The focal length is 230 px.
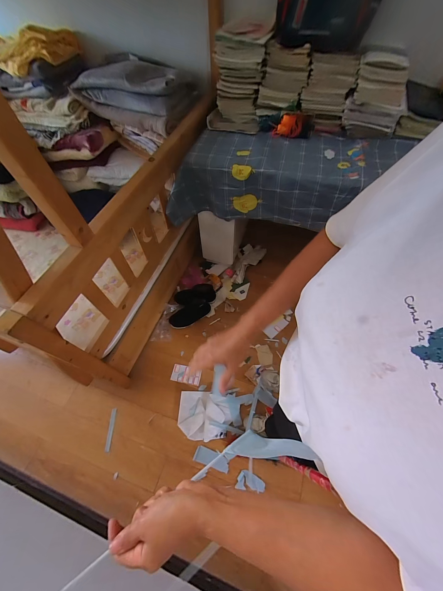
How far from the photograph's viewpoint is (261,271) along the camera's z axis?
1.592m

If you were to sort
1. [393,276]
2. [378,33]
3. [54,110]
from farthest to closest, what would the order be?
[54,110] → [378,33] → [393,276]

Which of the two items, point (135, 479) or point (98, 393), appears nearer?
point (135, 479)

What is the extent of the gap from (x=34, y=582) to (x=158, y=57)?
2.105 meters

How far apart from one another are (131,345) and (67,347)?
488mm

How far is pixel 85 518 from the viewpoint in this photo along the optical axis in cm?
95.2

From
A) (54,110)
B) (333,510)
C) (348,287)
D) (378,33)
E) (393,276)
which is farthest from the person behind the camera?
(54,110)

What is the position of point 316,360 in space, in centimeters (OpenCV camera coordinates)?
(9.3, 6.4, 22.5)

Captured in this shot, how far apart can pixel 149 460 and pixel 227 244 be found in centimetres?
129.0

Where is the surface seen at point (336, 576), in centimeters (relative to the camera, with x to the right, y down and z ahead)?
(10.2, 24.9, 20.3)

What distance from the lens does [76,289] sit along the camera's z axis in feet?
2.458

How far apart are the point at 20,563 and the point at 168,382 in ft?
2.398

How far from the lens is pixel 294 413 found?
0.333 meters

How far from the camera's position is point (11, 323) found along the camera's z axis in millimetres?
574

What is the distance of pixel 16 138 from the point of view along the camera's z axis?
0.464 metres

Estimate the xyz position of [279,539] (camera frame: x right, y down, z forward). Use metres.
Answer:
(0.059, 0.248, 0.233)

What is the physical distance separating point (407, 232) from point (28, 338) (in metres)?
0.806

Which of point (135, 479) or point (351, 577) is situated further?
point (135, 479)

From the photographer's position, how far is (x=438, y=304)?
0.160 metres

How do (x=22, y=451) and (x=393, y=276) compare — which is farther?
(x=22, y=451)

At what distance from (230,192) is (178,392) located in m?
1.053

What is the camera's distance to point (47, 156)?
1.353 meters

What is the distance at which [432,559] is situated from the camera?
129mm
